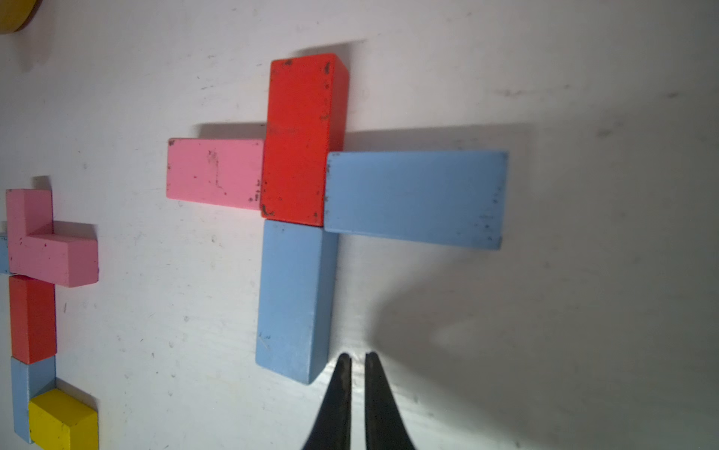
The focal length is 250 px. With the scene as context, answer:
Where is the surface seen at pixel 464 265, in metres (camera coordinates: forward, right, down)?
(0.093, 0.040, 0.015)

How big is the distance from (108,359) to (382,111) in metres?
0.239

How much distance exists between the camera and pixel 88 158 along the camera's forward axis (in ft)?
0.579

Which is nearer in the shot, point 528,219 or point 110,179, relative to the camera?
point 528,219

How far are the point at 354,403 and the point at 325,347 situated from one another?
2.6 centimetres

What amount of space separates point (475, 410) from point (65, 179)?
29.4 cm

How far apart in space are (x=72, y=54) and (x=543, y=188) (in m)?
0.299

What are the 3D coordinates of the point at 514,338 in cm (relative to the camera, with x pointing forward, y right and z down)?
(8.9, 5.5, 3.8)

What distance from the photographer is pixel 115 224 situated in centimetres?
16.8

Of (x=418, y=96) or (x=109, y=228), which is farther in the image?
(x=109, y=228)

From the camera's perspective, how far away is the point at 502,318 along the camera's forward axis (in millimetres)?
90

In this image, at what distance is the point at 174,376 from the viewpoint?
15.2cm

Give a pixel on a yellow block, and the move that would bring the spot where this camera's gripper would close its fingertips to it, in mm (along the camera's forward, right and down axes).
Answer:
(61, 420), offset (80, -206, 78)

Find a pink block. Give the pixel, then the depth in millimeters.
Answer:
[213, 173], 115 millimeters

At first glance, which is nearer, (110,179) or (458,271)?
(458,271)

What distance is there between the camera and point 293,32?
114mm

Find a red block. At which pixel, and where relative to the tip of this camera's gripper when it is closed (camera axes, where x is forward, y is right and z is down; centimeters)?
[300, 137], offset (0.4, -2.3, -8.2)

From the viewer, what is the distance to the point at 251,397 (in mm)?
131

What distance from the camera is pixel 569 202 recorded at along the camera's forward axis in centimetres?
8.1

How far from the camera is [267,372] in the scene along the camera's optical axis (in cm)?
12.7
